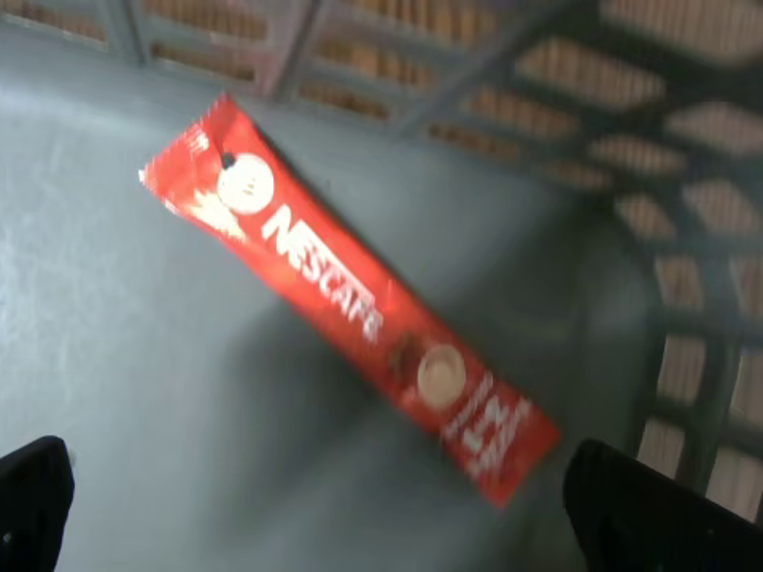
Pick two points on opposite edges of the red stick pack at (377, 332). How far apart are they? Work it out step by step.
True size ≈ 15.3 cm
Opposite edges: (182, 136), (522, 477)
Apparent size = √((522 − 182)² + (477 − 136)²) = 482 px
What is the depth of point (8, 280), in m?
0.144
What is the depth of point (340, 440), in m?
0.167
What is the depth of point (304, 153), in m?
0.154
